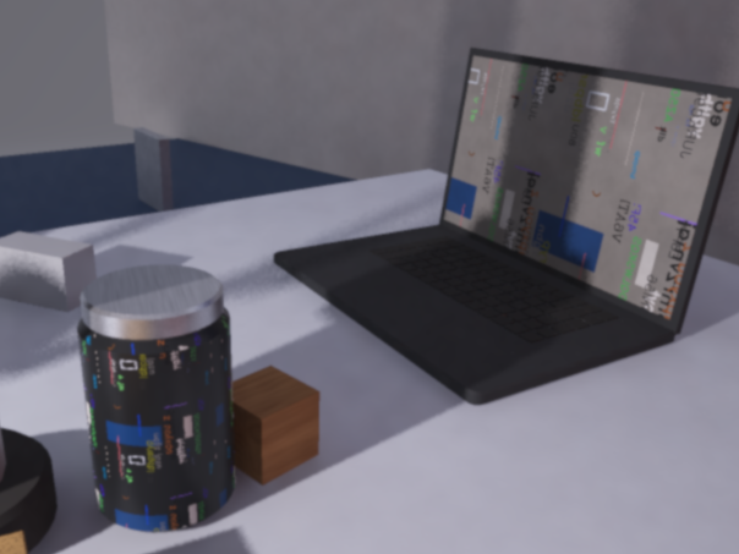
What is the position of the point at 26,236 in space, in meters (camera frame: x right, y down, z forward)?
(-0.334, -0.039, 0.751)

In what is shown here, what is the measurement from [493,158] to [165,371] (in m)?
0.576

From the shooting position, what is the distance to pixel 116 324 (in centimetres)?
39.6

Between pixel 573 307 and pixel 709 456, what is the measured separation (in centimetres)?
23.0

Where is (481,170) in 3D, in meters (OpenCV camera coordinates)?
(0.131, -0.125, 0.907)

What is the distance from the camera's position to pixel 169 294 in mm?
421

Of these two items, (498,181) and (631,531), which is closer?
(631,531)

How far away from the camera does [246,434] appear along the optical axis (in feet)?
1.605

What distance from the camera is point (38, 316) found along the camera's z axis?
0.711 meters

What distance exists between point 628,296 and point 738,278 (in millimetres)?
211

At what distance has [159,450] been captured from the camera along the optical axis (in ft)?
1.378

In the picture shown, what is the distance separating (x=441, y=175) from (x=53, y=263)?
705 mm

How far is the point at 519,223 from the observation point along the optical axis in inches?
33.84

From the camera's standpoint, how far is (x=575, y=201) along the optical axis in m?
0.791

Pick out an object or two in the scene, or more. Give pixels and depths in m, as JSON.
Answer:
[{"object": "box", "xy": [42, 270], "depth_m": 0.713}, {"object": "cube", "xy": [274, 423], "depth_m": 0.483}, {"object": "jar", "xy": [158, 395], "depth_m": 0.408}, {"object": "laptop", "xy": [545, 228], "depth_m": 0.828}]

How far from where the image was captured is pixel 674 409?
1.964 ft

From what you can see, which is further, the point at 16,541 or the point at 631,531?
the point at 631,531

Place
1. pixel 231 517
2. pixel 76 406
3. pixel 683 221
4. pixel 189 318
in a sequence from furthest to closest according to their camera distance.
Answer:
pixel 683 221, pixel 76 406, pixel 231 517, pixel 189 318
